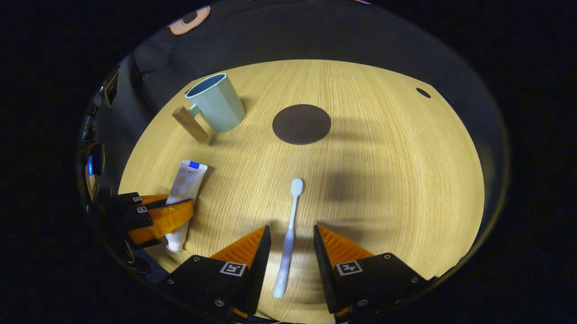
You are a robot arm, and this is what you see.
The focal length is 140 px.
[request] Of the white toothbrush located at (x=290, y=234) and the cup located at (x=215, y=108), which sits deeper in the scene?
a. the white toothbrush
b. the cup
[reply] b
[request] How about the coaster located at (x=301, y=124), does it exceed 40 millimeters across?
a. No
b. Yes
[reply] b
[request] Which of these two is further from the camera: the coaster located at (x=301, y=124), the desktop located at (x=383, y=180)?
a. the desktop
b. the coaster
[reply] b
